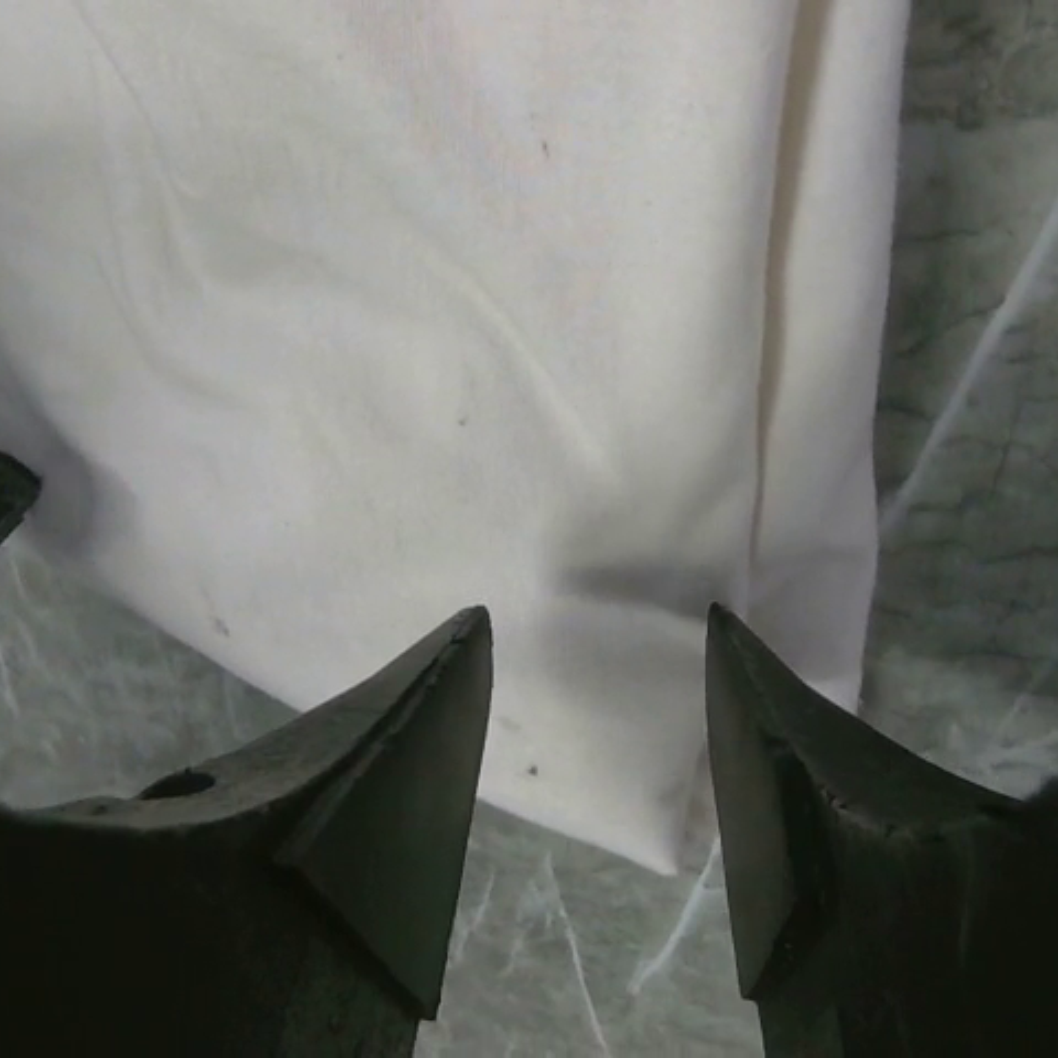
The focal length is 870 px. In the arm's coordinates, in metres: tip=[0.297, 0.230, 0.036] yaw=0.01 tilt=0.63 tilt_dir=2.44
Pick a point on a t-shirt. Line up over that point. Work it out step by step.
T-shirt: pixel (455, 331)
Spot straight below the gripper: (605, 621)
Gap right in the picture ≈ -0.025 m
Gap up in the picture ≈ 0.049 m
Picture right, in the arm's axes = (cos(yaw), sin(yaw)) = (cos(0.01), sin(0.01)) = (1.000, 0.010)
Picture up, in the arm's axes = (-sin(yaw), cos(yaw)) = (-0.010, 1.000)
Move = gap right * picture right + gap up * picture up = -0.025 * (1.000, 0.010) + 0.049 * (-0.010, 1.000) = (-0.025, 0.049) m
Target = tip + move = (0.297, 0.230) + (-0.025, 0.049) = (0.272, 0.279) m
Length of the move = sqrt((-0.025)^2 + 0.049^2) = 0.055 m
Lined up already (within 0.02 m)? 0.055 >= 0.02, so no
